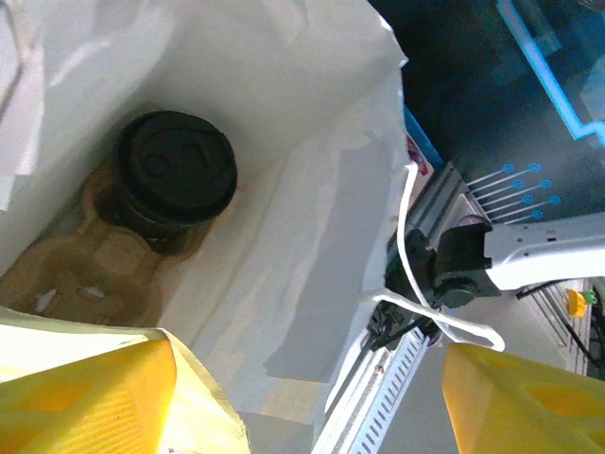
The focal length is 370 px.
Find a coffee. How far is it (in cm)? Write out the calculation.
Pixel: (175, 169)
Edges: (115, 175), (236, 175)
Size in the image = 236 − 115 = 121 px
Actual size ≈ 8.0 cm
Distance = focal length × actual size ÷ size in the image = 370 × 8.0 ÷ 121 = 24.5 cm
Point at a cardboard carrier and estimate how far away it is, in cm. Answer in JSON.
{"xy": [66, 278], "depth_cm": 28.4}
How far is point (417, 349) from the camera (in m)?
0.53
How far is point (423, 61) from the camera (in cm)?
64.8
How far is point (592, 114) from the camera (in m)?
0.54
